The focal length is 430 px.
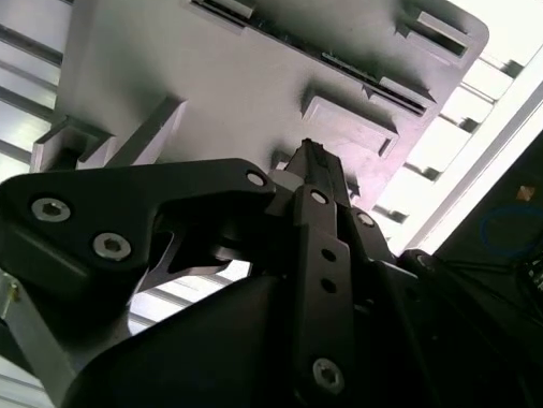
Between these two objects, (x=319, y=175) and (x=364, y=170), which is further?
(x=364, y=170)

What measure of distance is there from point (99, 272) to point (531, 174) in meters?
1.31

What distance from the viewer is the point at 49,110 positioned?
0.923 feet

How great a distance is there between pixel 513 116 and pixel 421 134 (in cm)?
5.8

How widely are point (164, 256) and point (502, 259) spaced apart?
142.4cm

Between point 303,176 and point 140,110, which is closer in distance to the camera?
point 303,176

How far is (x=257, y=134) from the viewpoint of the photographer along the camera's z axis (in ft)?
0.89

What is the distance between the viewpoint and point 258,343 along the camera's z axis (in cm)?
7.5

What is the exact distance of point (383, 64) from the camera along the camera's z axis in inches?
9.49

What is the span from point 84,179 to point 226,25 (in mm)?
153

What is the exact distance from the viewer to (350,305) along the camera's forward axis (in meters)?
0.09

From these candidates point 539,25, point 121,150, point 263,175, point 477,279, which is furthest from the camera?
point 477,279

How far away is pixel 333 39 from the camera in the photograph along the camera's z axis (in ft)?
0.77

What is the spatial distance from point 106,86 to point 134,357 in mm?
235

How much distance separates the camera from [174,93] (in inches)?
10.24

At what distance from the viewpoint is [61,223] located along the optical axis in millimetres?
76

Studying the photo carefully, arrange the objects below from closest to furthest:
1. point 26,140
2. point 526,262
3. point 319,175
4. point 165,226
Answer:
point 165,226, point 319,175, point 26,140, point 526,262

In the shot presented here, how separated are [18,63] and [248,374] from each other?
0.28 metres

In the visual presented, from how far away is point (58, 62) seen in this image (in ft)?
0.86

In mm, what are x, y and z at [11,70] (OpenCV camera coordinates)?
(-164, -84, 268)

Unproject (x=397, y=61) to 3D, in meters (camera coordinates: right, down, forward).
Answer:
(0.072, -0.081, 0.239)

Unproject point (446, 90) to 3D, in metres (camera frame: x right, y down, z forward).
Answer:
(0.104, -0.067, 0.246)

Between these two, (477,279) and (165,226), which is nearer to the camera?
(165,226)
